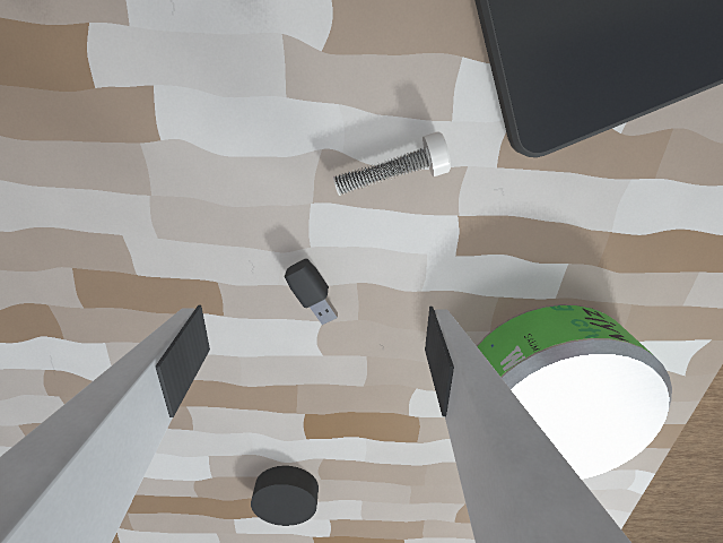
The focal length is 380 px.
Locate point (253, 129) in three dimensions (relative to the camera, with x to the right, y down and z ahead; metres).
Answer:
(-0.041, -0.054, 0.144)

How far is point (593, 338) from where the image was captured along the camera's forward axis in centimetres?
15.2

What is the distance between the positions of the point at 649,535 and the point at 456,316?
8.267ft

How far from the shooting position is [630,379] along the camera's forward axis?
156mm

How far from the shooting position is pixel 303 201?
157 mm

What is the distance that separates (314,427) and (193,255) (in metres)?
0.12

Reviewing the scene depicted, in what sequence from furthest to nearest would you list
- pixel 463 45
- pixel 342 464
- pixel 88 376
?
pixel 342 464 → pixel 88 376 → pixel 463 45

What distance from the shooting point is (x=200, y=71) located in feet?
0.45

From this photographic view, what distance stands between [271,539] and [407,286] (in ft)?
0.69

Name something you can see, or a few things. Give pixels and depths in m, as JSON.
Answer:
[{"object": "cap", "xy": [285, 496], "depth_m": 0.221}, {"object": "bolt", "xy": [403, 164], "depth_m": 0.141}, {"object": "can", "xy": [582, 382], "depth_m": 0.156}, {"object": "plug", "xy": [311, 290], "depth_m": 0.161}]

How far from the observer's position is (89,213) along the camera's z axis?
0.518 ft

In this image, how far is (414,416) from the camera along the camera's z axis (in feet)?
0.69

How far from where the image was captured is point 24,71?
13.5cm

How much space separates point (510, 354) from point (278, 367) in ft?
0.37

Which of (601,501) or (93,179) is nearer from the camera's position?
(93,179)

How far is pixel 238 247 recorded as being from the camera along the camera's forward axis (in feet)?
0.54

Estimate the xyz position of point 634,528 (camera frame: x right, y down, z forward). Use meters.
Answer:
(1.323, 1.246, 1.844)

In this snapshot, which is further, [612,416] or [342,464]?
[342,464]
